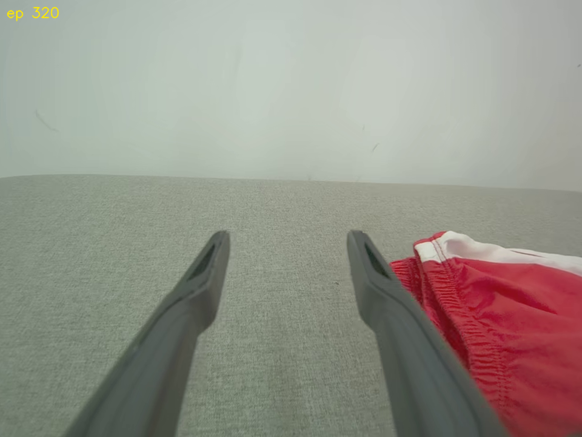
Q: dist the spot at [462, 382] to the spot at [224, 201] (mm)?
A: 285 mm
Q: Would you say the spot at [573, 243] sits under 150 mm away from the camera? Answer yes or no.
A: no
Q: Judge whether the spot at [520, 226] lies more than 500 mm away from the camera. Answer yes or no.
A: no
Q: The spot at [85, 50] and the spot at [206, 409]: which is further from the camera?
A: the spot at [85, 50]
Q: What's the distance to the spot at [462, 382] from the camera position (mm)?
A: 58 mm
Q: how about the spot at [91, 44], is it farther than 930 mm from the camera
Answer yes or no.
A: no
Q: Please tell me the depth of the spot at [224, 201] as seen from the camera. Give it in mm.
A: 318 mm
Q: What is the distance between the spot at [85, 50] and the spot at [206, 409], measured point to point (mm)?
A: 497 mm
